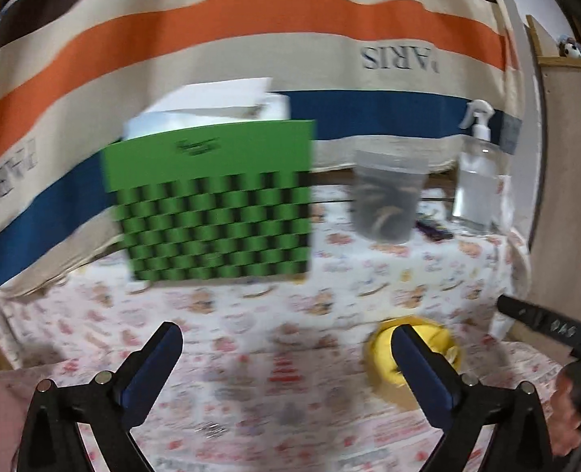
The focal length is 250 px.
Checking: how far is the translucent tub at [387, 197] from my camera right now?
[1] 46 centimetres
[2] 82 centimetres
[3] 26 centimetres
3
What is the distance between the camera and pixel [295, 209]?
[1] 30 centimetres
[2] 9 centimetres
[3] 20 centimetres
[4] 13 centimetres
3
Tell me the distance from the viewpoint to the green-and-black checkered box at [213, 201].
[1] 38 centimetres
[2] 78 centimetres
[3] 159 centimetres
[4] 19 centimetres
4
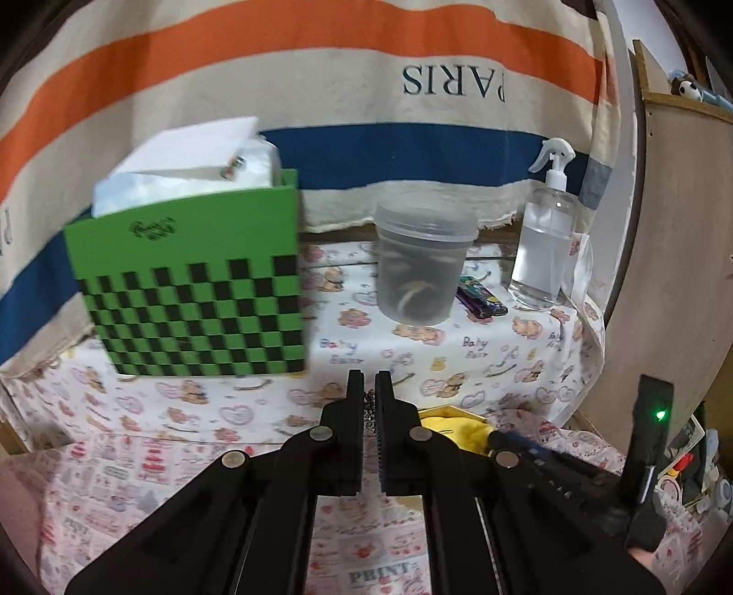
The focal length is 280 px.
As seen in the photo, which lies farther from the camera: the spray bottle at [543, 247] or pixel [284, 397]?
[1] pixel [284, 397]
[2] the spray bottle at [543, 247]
2
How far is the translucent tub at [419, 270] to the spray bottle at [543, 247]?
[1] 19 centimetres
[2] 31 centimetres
1
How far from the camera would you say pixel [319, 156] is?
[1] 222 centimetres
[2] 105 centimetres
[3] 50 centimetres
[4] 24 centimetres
4
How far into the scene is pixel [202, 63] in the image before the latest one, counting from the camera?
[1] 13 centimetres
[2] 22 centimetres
2
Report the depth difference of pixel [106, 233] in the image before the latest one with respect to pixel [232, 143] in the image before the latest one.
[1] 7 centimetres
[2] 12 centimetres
1
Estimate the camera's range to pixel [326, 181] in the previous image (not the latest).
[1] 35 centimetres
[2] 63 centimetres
1
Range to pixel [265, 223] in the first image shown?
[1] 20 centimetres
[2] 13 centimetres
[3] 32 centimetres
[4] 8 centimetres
1
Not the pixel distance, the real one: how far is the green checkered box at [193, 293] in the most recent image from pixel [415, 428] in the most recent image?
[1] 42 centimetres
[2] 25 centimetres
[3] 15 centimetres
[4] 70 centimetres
3
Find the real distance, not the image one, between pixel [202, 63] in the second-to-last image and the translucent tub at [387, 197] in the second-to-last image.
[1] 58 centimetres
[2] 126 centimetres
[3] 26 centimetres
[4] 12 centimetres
3
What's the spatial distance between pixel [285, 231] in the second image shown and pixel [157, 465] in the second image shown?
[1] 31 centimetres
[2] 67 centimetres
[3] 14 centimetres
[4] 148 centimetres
1
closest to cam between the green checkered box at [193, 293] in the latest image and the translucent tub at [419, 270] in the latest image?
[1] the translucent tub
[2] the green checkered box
2
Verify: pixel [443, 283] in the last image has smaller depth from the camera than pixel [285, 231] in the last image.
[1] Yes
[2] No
2
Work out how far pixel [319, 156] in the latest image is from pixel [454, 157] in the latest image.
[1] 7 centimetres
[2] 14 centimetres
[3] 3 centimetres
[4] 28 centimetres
2
